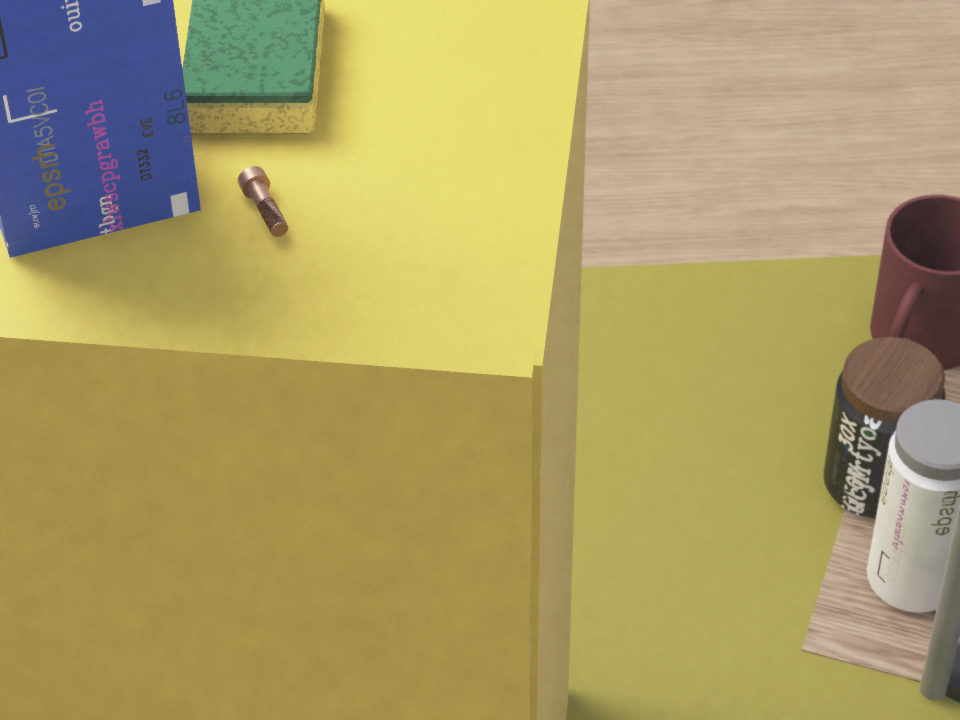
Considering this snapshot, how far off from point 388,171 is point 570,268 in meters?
0.133

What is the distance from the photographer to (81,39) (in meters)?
0.928

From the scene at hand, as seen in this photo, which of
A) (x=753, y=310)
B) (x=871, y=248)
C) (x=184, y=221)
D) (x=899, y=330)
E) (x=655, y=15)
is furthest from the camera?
(x=655, y=15)

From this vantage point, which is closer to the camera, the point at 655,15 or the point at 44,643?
the point at 44,643

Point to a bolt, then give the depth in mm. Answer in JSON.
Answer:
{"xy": [262, 198], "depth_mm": 1004}

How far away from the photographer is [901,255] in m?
1.660

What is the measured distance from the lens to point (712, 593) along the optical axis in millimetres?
1591

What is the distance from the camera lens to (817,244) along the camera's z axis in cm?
279.2

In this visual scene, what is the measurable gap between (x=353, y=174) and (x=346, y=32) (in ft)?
0.308

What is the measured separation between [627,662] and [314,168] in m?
0.615

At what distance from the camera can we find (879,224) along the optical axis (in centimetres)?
281.3

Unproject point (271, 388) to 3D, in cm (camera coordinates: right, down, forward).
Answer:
(-8.4, 1.1, 97.0)

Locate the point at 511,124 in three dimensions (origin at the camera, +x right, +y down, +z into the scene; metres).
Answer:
(0.014, -0.102, 1.049)

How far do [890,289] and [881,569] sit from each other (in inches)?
8.88

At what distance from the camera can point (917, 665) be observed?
5.082ft

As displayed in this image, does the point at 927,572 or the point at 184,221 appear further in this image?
the point at 927,572

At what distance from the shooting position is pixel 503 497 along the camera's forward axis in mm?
1005

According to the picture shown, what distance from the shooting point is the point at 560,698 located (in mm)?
1409

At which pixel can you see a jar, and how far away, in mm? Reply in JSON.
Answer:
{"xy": [874, 415], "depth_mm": 1554}
